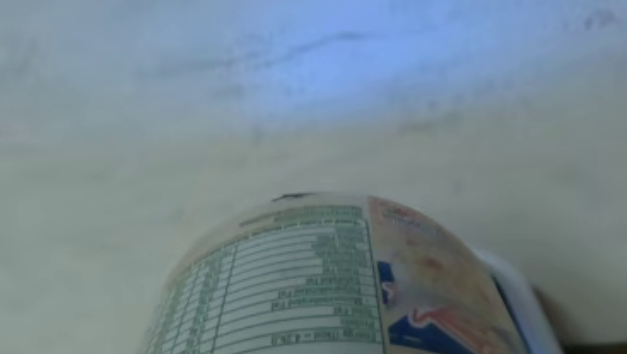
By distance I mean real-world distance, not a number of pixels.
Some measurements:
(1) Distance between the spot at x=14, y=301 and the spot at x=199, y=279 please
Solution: Roughly 21.0 cm.
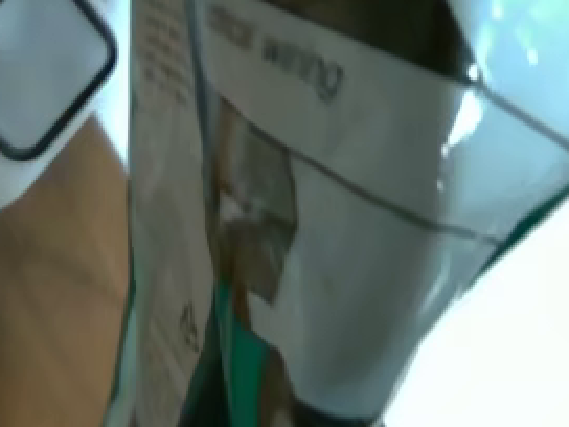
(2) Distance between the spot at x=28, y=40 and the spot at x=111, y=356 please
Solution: Roughly 24.0 cm.
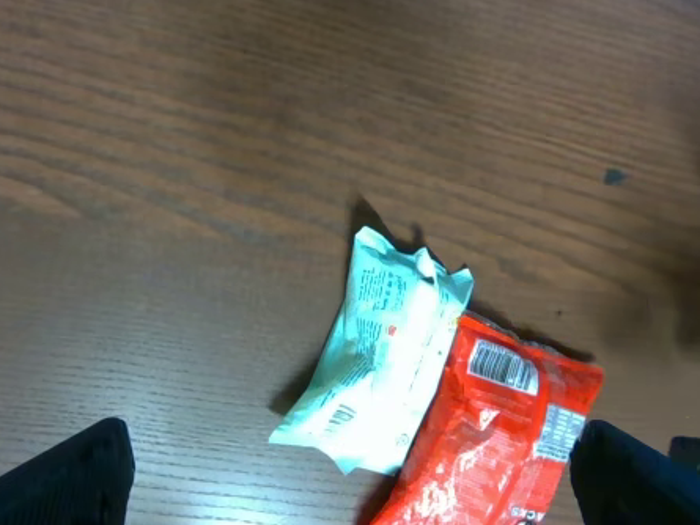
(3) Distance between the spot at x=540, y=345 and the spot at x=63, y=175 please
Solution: Roughly 29.3 cm.
